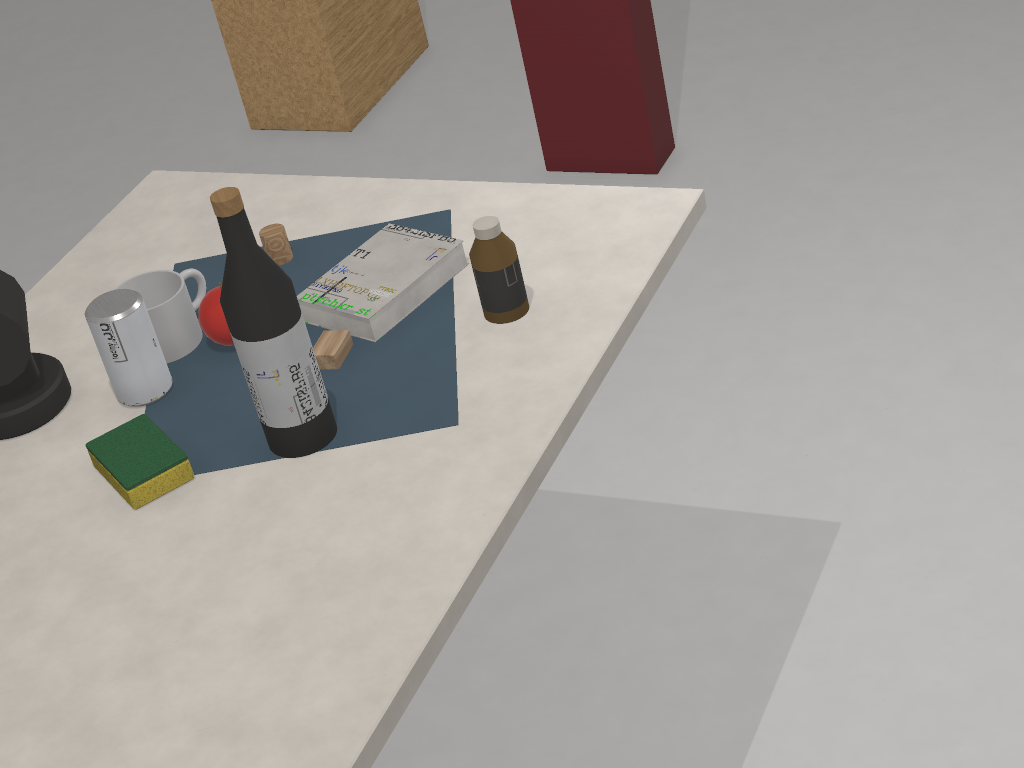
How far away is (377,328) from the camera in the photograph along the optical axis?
216.4cm

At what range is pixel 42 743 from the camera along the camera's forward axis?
1.72 meters

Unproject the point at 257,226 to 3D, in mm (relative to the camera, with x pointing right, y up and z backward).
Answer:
(-329, 203, -2451)

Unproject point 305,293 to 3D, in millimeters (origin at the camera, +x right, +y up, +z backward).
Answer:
(-242, 106, -2221)

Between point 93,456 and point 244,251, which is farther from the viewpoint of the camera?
point 93,456

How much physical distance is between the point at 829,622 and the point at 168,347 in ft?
3.89

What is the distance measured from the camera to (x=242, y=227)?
6.169ft

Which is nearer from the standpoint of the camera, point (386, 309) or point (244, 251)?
point (244, 251)

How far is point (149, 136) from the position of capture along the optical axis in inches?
189.10

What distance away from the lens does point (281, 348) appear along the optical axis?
1.93m

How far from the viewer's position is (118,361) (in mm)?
2113

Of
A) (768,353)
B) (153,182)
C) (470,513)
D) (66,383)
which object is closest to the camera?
(470,513)

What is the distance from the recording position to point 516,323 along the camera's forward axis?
2.14m

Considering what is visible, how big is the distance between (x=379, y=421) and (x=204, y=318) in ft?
0.94

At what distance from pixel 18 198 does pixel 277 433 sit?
2.88 meters

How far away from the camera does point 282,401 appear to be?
1.97 meters

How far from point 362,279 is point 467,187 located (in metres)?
0.27
